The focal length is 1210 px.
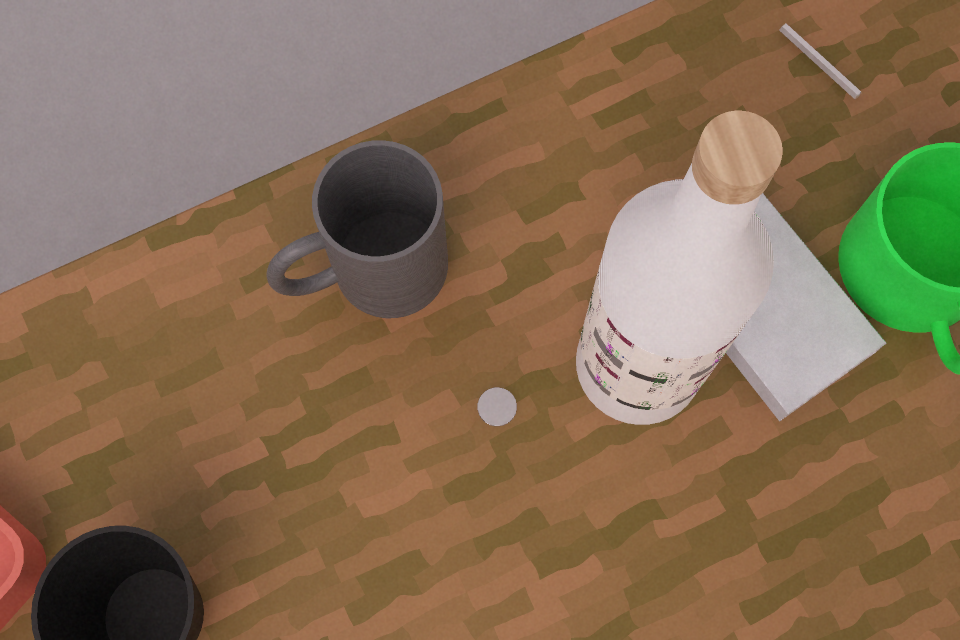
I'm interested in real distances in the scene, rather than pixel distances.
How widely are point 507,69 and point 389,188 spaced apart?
0.13 metres

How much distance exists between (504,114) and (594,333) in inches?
8.21

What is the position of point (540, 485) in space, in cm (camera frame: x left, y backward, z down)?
(-3.5, -70.5, 9.6)

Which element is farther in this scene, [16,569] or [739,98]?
[739,98]

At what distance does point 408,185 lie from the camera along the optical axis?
70.2 centimetres

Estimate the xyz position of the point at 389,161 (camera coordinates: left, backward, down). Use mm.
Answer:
(50, -676, -88)

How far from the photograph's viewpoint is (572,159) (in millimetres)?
765

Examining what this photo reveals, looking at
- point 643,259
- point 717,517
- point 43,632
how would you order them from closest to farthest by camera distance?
point 643,259 < point 43,632 < point 717,517

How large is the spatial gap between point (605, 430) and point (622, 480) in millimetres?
31

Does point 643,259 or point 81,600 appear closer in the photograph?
point 643,259

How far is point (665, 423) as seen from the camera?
71.5 cm

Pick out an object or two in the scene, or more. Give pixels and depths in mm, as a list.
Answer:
- coin (497, 406): 717 mm

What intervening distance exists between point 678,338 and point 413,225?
0.25m

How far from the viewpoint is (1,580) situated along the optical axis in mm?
687

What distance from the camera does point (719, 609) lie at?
0.68 m

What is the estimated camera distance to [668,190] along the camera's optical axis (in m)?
0.52

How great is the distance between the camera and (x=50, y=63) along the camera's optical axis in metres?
1.67

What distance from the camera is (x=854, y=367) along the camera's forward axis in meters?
0.72
